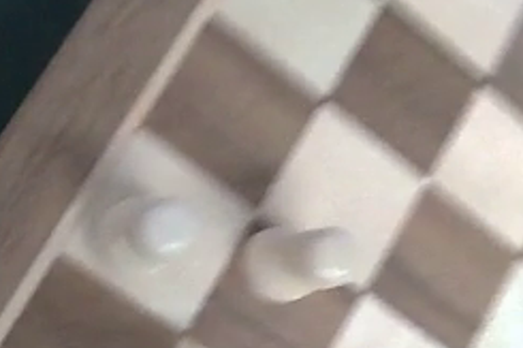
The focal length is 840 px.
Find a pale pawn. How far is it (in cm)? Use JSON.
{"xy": [289, 263], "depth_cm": 16.5}
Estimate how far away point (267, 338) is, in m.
0.178
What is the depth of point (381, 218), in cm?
18.5
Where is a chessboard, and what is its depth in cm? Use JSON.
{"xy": [389, 26], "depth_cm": 18.6}
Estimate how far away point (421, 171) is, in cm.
18.8
